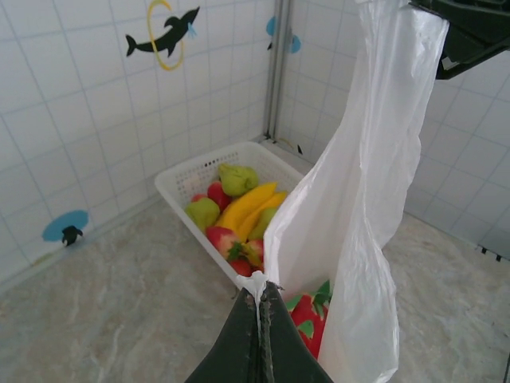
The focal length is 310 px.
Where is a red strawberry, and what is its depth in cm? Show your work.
Position in the image: (221, 237)
Endpoints: (213, 246), (232, 230)
Apparent size = sqrt((232 - 213)^2 + (246 - 230)^2) = 25 px
Real size: about 4.0 cm
Distance = focal length * real size / apparent size = 310 * 4.0 / 25 = 49.6 cm
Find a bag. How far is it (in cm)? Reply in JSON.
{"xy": [395, 67], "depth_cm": 19.8}
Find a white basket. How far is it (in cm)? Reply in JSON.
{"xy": [186, 179], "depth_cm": 67.7}
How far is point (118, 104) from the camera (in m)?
0.59
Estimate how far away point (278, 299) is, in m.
0.08
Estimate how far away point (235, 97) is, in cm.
83.1
